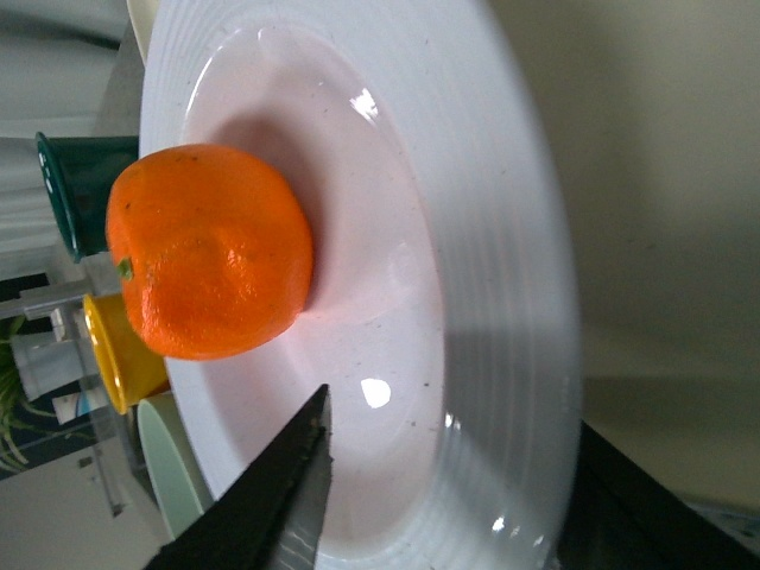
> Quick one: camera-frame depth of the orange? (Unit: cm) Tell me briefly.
Depth: 12.9 centimetres.
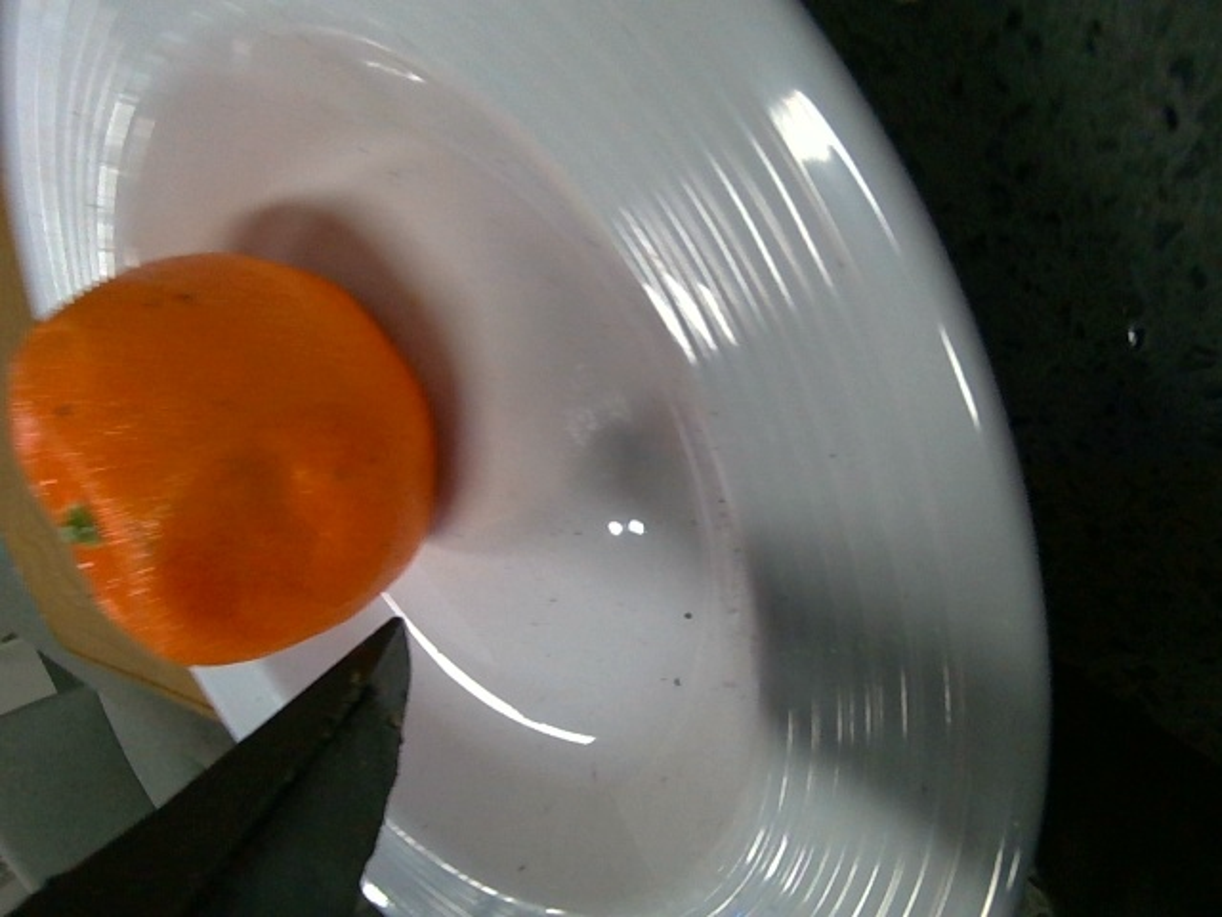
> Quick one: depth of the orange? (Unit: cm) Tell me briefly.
Depth: 10.8 centimetres.
